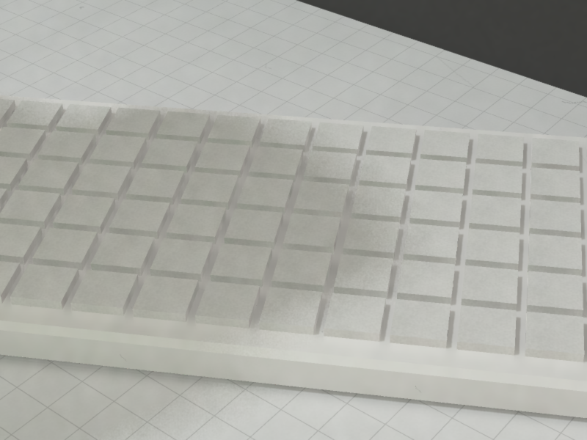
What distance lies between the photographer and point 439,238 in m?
0.374

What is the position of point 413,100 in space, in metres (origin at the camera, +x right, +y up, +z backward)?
(0.048, 0.048, -0.476)

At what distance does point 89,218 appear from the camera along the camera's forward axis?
38.7cm

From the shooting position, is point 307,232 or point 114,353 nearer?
point 114,353

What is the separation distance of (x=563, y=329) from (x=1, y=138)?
212 mm

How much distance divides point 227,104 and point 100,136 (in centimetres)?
6.4

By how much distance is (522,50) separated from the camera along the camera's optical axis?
48.3cm

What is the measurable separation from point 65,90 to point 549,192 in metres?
0.207

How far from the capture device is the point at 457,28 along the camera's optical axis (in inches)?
19.66

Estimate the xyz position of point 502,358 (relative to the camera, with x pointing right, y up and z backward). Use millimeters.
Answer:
(59, -39, -333)

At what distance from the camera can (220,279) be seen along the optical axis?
1.189ft

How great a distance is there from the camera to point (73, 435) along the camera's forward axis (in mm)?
333

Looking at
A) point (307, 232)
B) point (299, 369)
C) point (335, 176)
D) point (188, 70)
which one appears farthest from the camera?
point (188, 70)

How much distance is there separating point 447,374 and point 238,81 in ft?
0.659

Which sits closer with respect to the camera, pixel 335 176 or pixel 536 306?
pixel 536 306

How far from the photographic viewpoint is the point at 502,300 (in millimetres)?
349

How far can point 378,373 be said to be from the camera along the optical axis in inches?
13.17

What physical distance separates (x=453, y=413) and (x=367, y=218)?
0.078 m

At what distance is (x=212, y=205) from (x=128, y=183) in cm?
3.4

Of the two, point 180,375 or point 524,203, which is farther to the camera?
point 524,203

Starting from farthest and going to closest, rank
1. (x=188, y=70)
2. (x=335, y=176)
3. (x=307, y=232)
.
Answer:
(x=188, y=70) → (x=335, y=176) → (x=307, y=232)

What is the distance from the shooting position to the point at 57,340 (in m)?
0.350

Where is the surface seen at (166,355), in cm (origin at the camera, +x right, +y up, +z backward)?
(-3.7, -3.9, -34.5)
